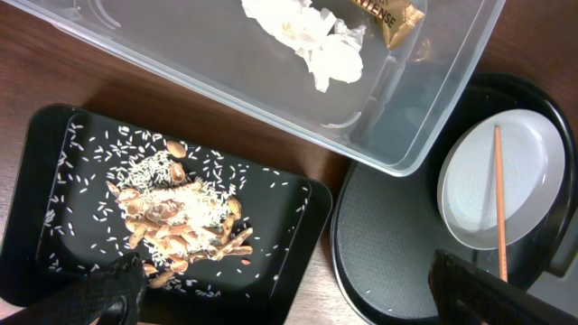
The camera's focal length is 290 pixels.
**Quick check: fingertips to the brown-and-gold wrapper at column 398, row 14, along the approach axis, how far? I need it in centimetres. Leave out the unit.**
24.4

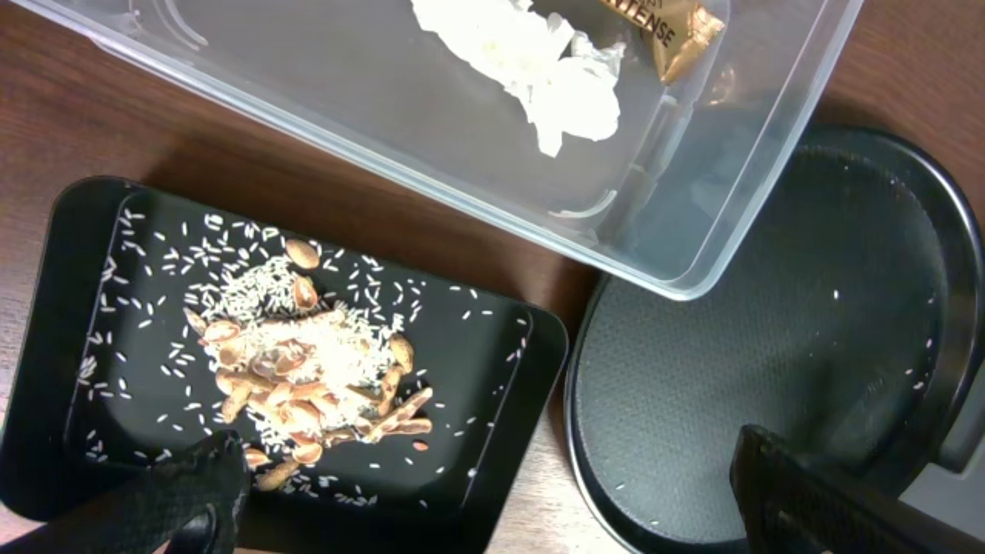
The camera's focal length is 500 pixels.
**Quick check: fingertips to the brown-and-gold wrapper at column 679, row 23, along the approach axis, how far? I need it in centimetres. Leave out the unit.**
24.4

